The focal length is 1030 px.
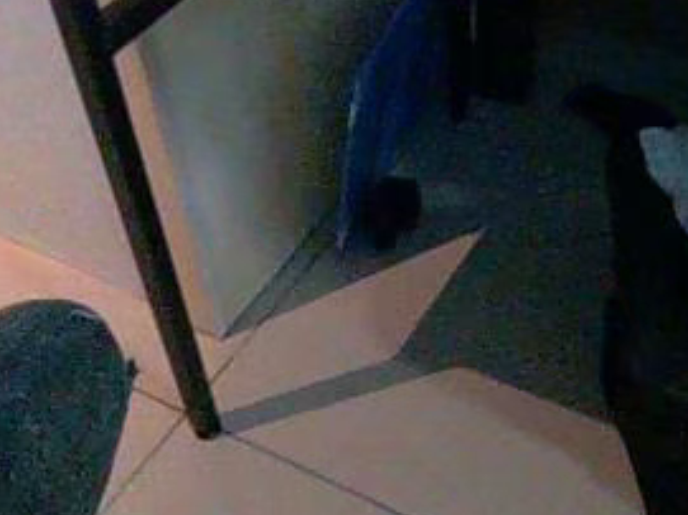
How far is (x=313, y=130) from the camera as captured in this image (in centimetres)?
105.9

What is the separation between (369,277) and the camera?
1081 millimetres

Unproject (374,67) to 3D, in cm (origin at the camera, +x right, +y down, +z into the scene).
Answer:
(3.0, -18.5, 100.6)

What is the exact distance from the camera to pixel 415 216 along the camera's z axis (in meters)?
1.13

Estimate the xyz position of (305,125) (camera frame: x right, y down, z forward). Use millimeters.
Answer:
(-38, -133, 1046)

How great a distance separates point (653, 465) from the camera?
0.83 m

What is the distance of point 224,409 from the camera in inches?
39.17

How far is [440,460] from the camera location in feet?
3.05

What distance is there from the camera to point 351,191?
3.438 ft

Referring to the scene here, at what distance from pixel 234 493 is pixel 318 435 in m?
0.09

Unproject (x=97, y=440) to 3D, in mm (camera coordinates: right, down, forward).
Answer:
(-22, 17, 94)

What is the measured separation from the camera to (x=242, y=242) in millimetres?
1018

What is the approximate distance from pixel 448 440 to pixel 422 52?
0.45m

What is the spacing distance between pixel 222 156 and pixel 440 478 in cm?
35.1

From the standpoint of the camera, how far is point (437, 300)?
104.7cm
